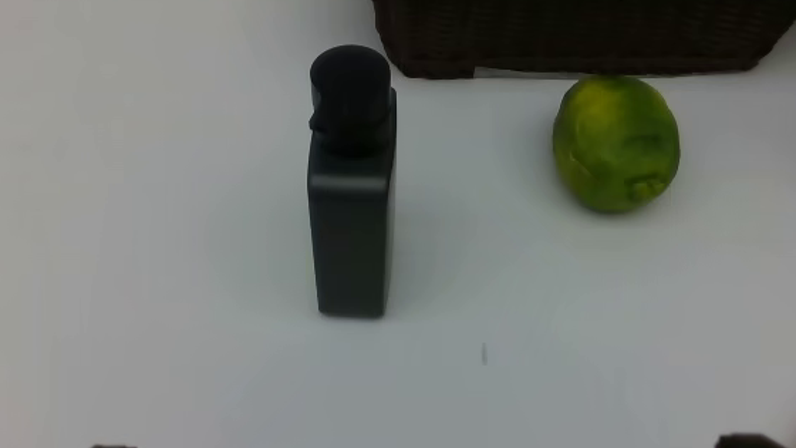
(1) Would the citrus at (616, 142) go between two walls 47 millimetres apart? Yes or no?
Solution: no
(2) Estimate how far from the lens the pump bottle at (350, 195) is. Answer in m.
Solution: approximately 0.348 metres
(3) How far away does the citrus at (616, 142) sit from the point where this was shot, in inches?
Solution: approximately 17.5 inches
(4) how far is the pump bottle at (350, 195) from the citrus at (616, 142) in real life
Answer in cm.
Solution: approximately 16.7 centimetres
